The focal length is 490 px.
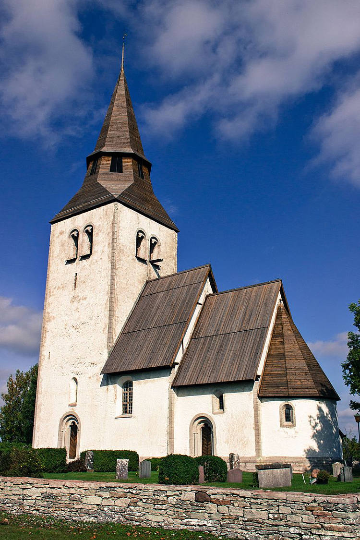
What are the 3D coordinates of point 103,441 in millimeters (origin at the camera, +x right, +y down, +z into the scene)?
(-4134, 9338, 26766)

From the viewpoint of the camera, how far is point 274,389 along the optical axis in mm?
22781

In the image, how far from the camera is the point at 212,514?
13.5 meters

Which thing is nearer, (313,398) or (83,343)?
(313,398)

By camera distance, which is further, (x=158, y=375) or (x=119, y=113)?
(x=119, y=113)

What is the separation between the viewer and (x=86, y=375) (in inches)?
1141

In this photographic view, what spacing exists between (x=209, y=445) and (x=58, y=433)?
10.2 metres

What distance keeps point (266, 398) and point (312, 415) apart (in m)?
2.22

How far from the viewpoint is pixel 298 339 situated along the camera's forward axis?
2516 cm

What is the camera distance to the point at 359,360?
20.5 m

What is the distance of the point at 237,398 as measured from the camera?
76.3ft

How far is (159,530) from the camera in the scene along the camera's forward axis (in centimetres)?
1390

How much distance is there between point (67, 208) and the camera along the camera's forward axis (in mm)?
34906

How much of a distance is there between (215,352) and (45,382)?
1222 cm

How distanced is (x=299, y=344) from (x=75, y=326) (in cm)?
1396

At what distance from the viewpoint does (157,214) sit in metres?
34.6

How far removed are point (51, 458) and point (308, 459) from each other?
38.7 feet

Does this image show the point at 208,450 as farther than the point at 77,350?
No

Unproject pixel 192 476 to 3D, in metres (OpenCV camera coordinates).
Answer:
(0.41, 6.62, 15.77)

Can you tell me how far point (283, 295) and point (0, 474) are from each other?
16.5m

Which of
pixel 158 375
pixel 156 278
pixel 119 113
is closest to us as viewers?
pixel 158 375

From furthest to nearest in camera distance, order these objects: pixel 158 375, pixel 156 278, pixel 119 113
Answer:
1. pixel 119 113
2. pixel 156 278
3. pixel 158 375

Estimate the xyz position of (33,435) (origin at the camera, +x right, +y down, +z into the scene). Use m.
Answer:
(-9.20, 10.42, 31.00)
